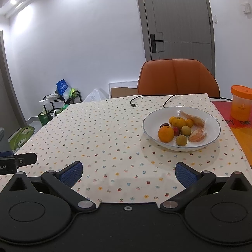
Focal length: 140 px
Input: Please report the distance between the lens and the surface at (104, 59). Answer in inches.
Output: 67.1 in.
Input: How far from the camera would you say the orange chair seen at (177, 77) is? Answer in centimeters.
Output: The camera is 73.4 cm from the orange chair seen at (177, 77).
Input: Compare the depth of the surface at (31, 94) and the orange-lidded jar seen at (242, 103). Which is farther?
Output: The surface at (31, 94) is the farther one.
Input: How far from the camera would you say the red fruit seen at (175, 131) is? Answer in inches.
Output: Roughly 13.8 in.
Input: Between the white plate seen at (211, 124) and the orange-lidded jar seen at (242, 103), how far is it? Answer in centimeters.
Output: roughly 16.0 cm
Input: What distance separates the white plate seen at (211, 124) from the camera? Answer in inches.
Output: It's about 13.5 in away.
